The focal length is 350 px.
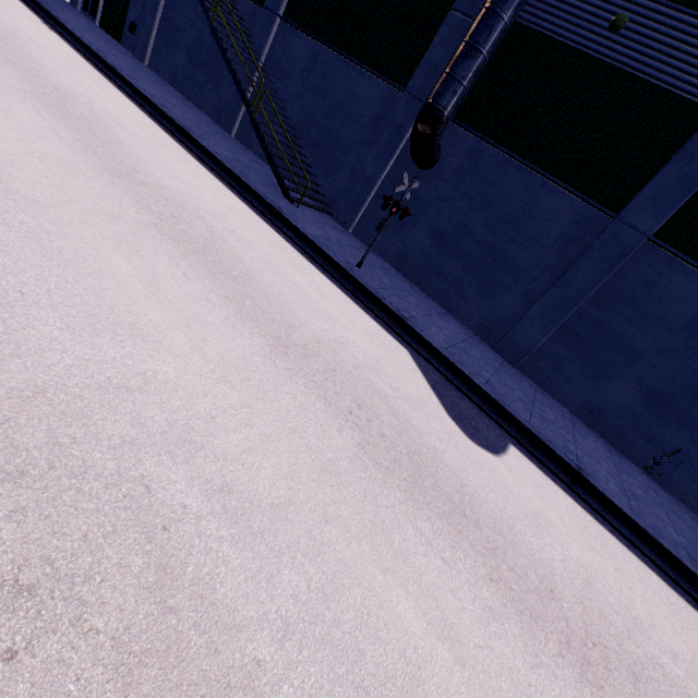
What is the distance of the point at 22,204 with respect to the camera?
434 cm

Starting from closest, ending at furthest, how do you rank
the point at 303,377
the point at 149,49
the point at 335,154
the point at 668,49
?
1. the point at 303,377
2. the point at 668,49
3. the point at 335,154
4. the point at 149,49

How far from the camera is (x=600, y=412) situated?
10.6 meters

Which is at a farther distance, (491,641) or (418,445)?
(418,445)

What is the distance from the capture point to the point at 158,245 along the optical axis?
5.40m

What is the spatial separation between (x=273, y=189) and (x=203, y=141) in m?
2.80

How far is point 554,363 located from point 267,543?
11.0 m

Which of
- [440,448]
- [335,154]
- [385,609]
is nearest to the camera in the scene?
[385,609]

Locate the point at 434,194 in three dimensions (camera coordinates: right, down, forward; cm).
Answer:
(300, -540, 1222)

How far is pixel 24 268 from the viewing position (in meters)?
3.56

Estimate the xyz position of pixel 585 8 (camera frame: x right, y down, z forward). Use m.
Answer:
(6.50, -9.38, 9.60)

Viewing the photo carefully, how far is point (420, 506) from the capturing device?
161 inches

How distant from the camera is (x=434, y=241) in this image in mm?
12422

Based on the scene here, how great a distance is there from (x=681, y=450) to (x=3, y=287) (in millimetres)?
14503

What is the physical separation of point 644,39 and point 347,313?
35.1 feet

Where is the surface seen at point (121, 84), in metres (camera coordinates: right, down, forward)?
(-8.27, -9.61, 12.69)

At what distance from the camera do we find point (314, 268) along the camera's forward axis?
880 cm

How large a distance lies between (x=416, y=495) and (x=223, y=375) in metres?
2.69

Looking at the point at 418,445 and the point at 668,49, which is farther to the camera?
the point at 668,49

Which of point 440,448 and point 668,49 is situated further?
point 668,49

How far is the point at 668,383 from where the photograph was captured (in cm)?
971

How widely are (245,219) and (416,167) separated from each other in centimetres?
695

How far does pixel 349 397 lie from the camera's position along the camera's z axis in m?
5.07
